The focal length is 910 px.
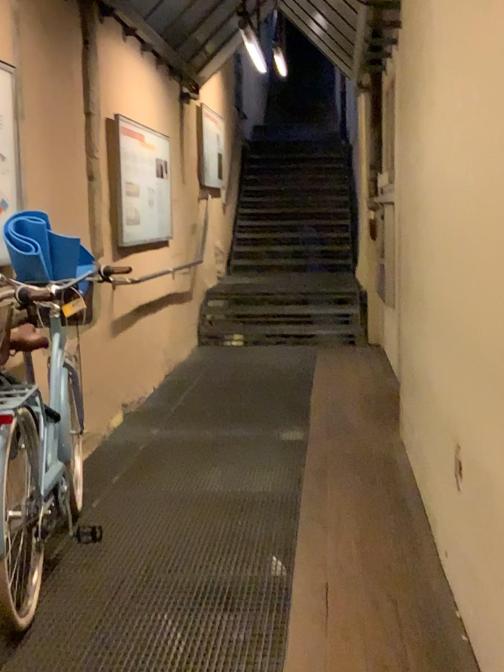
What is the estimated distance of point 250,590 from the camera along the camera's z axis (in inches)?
127

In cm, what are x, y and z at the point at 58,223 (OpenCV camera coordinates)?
(-100, -58, 473)

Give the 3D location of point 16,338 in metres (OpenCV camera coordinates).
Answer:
(-0.80, 0.01, 3.11)

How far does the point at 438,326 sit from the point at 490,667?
54.3 inches

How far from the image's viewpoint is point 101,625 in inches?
120

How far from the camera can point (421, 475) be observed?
3.85 meters

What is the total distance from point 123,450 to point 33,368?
1.80m

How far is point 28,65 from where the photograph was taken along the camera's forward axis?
14.4 ft

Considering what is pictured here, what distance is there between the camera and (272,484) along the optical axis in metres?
4.31

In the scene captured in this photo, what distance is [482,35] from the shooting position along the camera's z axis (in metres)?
2.50

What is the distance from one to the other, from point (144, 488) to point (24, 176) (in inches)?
61.6

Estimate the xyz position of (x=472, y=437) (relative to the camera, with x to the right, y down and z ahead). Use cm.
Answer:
(66, 30, 271)

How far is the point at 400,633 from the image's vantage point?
2.91 meters

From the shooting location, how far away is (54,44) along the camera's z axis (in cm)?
479

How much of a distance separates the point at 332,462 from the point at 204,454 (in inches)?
26.9

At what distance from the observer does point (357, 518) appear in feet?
12.7
